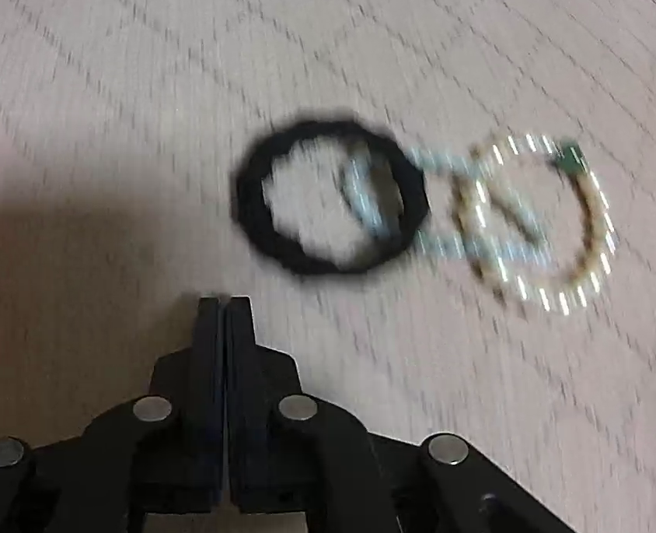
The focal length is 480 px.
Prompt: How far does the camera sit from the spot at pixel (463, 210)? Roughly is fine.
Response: The camera is 15 cm from the spot at pixel (463, 210).

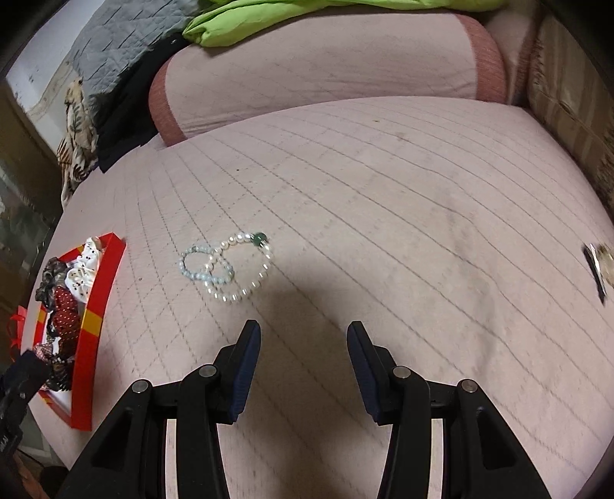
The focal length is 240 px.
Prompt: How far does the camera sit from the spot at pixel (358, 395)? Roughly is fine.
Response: The camera is 13 cm from the spot at pixel (358, 395).

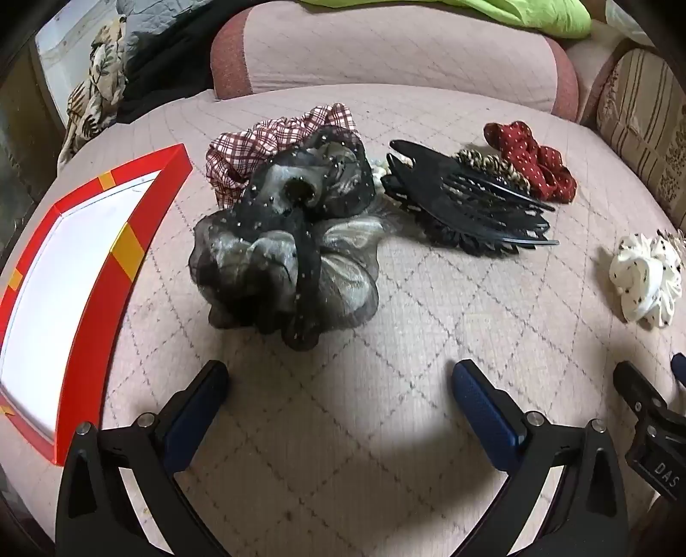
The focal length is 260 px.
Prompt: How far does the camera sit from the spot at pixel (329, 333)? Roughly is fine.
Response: The camera is 11 cm from the spot at pixel (329, 333).

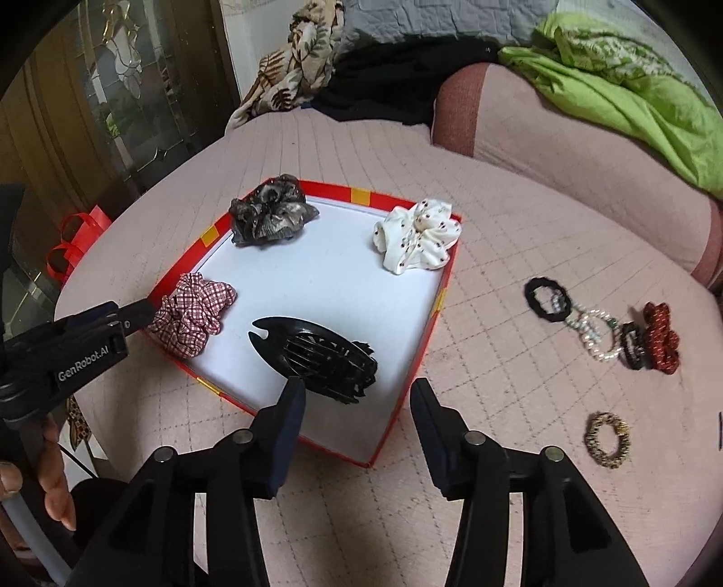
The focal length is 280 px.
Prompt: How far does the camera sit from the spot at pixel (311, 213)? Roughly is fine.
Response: The camera is 31 cm from the spot at pixel (311, 213).

